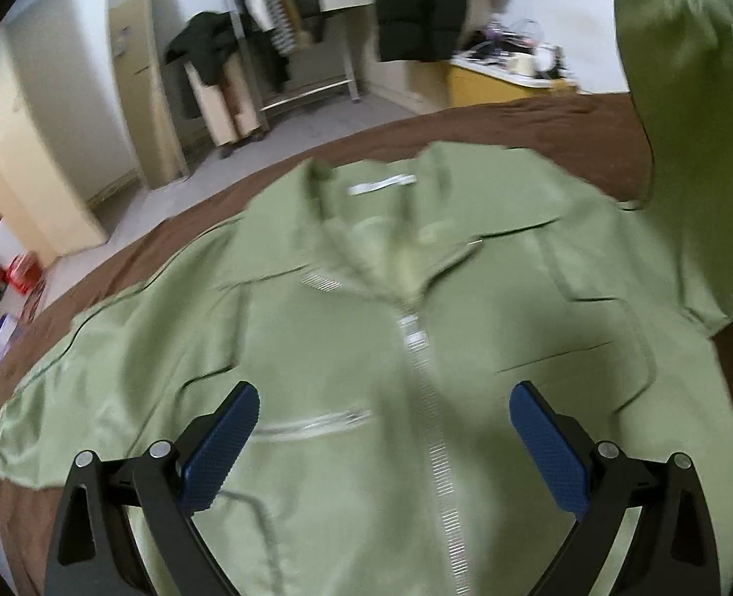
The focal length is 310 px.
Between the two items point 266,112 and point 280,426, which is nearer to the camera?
point 280,426

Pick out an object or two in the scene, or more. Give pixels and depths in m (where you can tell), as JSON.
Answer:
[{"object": "lifted sleeve", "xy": [699, 114]}, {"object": "zipper", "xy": [429, 418], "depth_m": 0.178}, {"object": "brown bed", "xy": [556, 124], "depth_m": 0.394}, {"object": "light green zip-up jacket", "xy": [379, 327], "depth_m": 0.217}]

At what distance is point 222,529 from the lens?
145mm

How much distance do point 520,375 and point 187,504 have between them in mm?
192

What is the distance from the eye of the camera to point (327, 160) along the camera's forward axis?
0.37 metres

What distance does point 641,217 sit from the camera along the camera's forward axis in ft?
0.81

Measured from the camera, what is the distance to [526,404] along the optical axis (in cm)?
8.9

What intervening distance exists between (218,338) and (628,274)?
0.34 meters

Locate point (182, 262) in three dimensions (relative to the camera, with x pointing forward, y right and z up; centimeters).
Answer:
(26.7, -18.1, 3.5)

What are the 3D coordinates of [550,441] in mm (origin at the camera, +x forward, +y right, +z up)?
(71, 52, -41)

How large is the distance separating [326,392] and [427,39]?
1361mm

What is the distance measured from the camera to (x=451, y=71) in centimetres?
109.3

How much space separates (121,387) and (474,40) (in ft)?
5.46

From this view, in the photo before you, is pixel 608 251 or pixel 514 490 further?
pixel 608 251

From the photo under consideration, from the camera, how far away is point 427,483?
6.14 inches

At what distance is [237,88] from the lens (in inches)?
47.23

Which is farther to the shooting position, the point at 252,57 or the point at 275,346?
the point at 252,57

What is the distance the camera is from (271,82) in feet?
4.19
